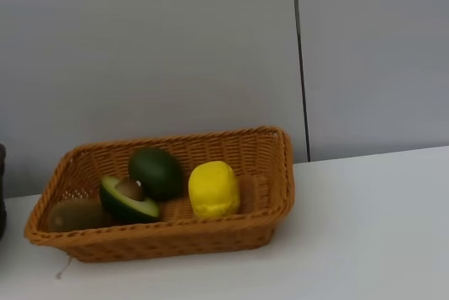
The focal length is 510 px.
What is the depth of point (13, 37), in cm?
61.4
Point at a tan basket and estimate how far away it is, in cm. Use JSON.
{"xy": [170, 238], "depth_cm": 54.8}
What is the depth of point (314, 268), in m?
0.547
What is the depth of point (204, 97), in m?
0.669
